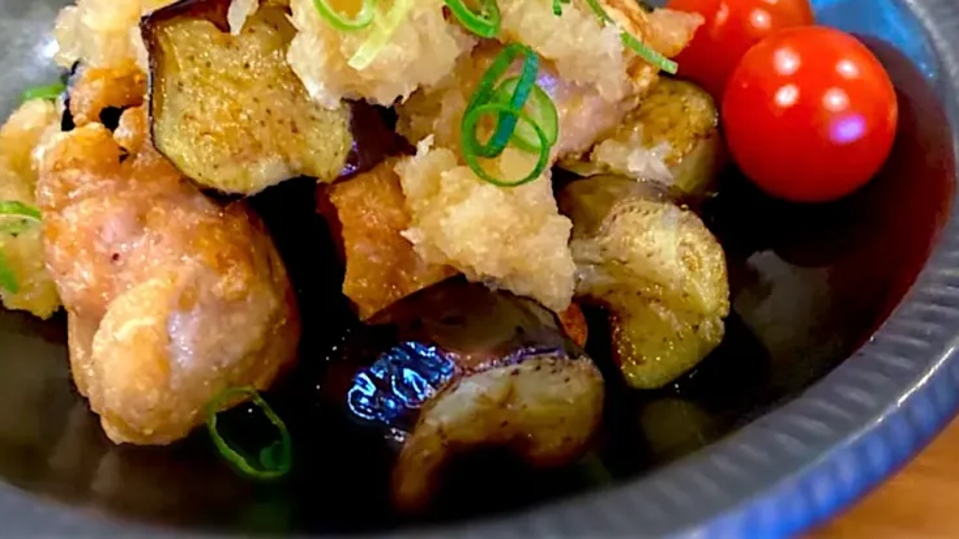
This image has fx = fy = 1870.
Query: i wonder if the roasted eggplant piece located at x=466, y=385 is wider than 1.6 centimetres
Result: Yes.
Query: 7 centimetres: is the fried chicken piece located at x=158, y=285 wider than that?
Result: No.
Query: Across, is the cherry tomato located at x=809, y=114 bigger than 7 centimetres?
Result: No.
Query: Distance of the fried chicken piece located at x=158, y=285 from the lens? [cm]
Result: ~28.6 centimetres.
